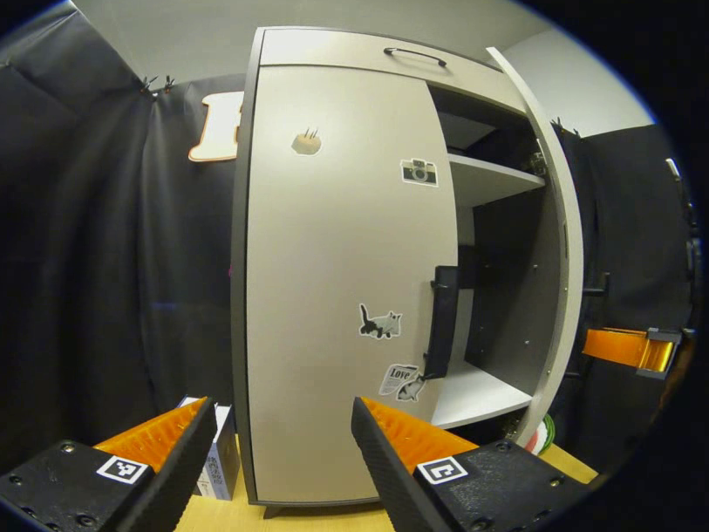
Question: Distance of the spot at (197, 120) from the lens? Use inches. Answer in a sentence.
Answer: In camera coordinates, the spot at (197, 120) has a depth of 25.4 inches.

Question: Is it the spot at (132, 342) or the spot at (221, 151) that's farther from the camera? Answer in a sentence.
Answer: Of the spot at (132, 342) and the spot at (221, 151), the one with the larger depth is the spot at (221, 151).

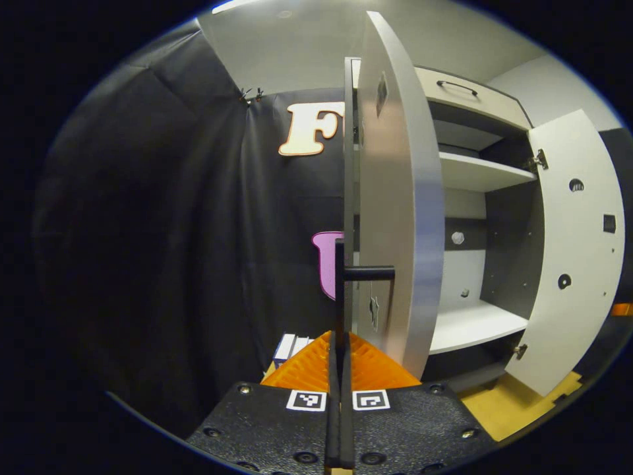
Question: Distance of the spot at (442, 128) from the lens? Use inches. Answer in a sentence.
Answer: In camera coordinates, the spot at (442, 128) has a depth of 16.7 inches.

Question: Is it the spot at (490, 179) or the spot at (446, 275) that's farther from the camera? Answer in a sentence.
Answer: Of the spot at (490, 179) and the spot at (446, 275), the one with the larger depth is the spot at (446, 275).

